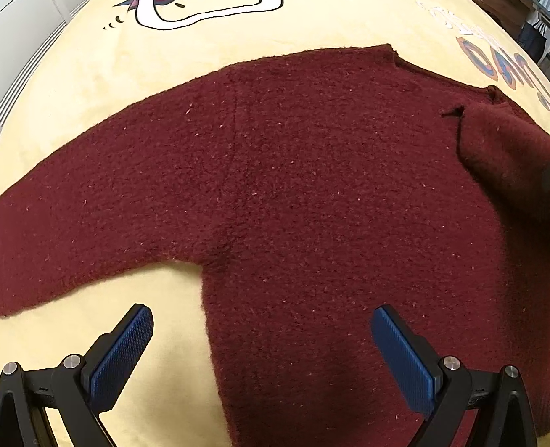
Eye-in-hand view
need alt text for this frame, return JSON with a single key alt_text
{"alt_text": "A dark red long-sleeved garment spread on a pale yellow surface, with two blue-padded gripper fingers in the foreground"}
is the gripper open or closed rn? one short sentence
The gripper is open.
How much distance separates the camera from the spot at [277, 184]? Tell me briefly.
The distance from the camera to the spot at [277, 184] is 19.2 centimeters.
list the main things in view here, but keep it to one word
Sweater
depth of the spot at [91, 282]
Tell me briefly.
From where the picture was taken, the spot at [91, 282] is about 18.2 centimeters away.
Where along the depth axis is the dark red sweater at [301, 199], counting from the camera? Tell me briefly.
The camera sees the dark red sweater at [301, 199] at a depth of 18.9 centimeters.
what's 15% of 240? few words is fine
It's 36
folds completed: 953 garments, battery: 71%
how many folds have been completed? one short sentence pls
953 garments have been folded.
